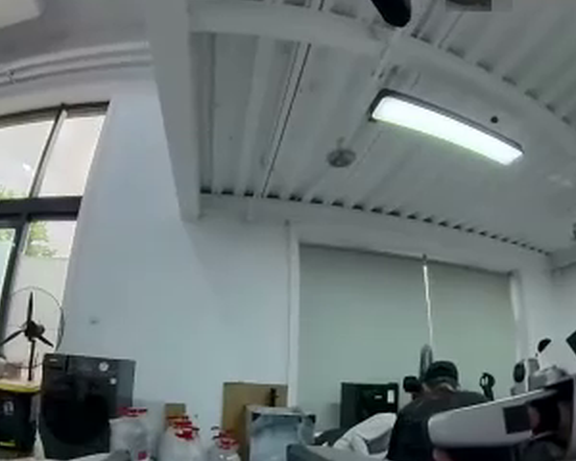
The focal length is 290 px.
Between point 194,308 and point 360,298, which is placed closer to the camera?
point 194,308

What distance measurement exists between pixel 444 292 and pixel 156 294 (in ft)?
10.934

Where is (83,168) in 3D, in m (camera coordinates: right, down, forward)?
(-2.482, -0.935, 3.141)

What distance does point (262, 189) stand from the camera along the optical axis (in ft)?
9.524

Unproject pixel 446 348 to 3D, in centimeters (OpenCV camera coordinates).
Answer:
(193.2, 126.4, 319.8)

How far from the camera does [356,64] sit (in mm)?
1780

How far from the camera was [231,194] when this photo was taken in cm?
299.0

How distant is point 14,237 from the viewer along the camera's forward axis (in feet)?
8.171

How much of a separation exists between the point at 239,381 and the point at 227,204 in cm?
173.6

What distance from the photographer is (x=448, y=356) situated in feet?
10.381

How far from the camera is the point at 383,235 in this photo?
3.338 m

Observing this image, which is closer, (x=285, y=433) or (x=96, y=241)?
(x=285, y=433)

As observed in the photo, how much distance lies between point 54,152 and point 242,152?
2803 mm

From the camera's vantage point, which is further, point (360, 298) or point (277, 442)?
point (360, 298)

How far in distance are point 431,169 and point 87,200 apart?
335.4 cm

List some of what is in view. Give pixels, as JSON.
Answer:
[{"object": "high beamed ceiling", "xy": [267, 31]}]

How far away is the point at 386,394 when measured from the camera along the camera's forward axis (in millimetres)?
2197

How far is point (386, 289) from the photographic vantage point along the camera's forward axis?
129.33 inches
